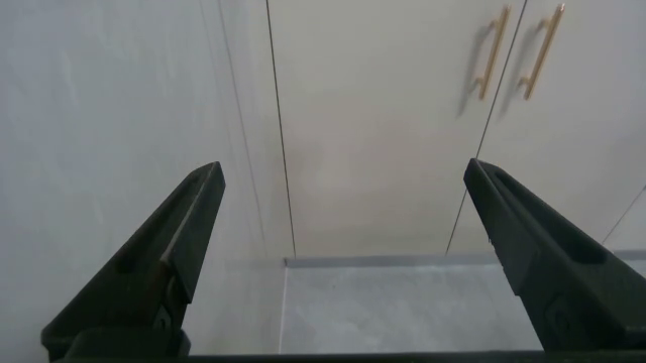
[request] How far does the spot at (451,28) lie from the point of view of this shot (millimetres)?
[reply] around 487 millimetres
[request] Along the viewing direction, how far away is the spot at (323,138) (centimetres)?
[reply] around 60.5 centimetres
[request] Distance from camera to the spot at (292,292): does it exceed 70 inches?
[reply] nope
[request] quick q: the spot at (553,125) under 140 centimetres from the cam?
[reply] yep
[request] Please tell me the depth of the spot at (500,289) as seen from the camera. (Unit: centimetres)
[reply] around 89.1 centimetres
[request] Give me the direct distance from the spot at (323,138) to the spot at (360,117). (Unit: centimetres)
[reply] around 7.9 centimetres
